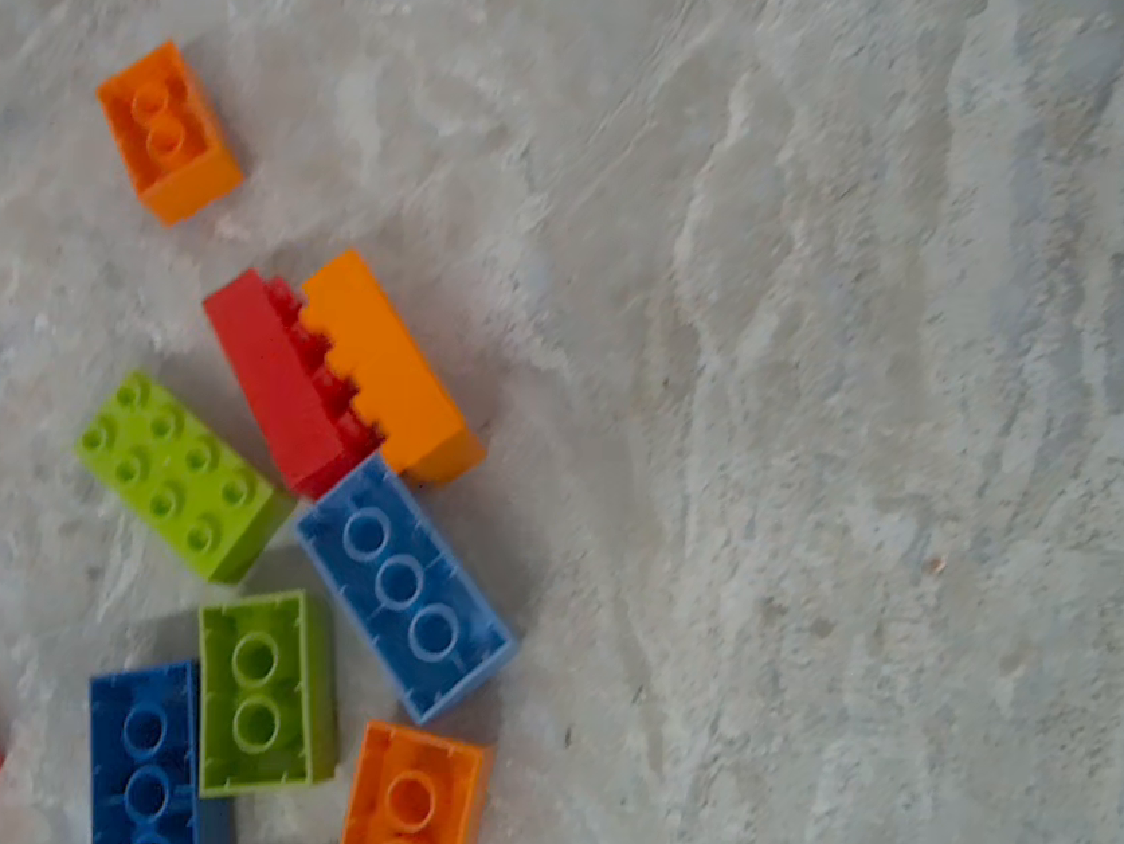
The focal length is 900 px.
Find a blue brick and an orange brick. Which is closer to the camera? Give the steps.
Blue brick: at (441, 641), depth ≈ 24.8 cm
Orange brick: at (155, 104), depth ≈ 32.0 cm
Depths: 24.8 < 32.0
Closer: blue brick
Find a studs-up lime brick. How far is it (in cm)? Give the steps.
Position in the image: (155, 456)
Edges: (100, 412), (261, 550)
Apparent span = √((261 − 100)² + (550 − 412)²) = 212 px
Actual span ≈ 6.7 cm
Depth = focal length × actual span ÷ apparent span = 900 × 6.7 ÷ 212 = 28.4 cm
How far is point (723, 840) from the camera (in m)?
0.235
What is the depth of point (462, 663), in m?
0.245
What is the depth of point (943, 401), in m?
0.253
